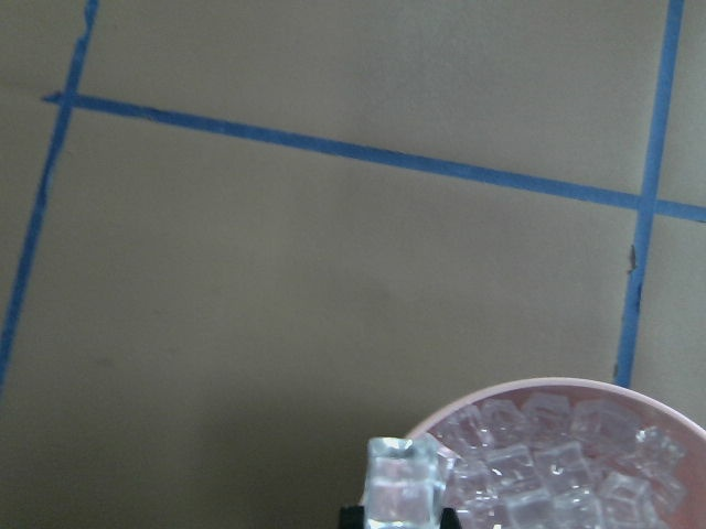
Can you measure pixel (230, 489) to the ice cube seen at (403, 492)? About 212 mm.
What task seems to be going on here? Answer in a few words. Picking up clear cubes
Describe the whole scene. A plain greyish-brown surface is marked with crossing blue lines. A pale pink round container full of clear, ice-like cubes sits at the bottom right. At the bottom edge, dark gripper tips are on either side of a clear piece.
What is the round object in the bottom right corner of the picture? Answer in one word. Bowl
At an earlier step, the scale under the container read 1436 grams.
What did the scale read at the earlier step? The scale read 1436 grams.
